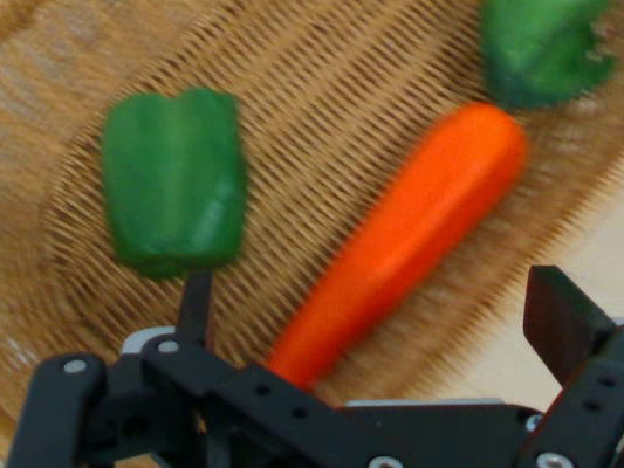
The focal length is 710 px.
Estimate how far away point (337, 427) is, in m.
0.103
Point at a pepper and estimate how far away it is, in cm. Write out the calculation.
Pixel: (172, 180)
Endpoints: (165, 98), (184, 274)
Size in the image = √((184 − 165)² + (274 − 98)²) = 177 px
Physical size ≈ 7.6 cm
Depth = focal length × physical size / size in the image = 710 × 7.6 / 177 = 30.5 cm
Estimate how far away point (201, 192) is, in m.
0.289
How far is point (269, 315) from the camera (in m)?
0.331
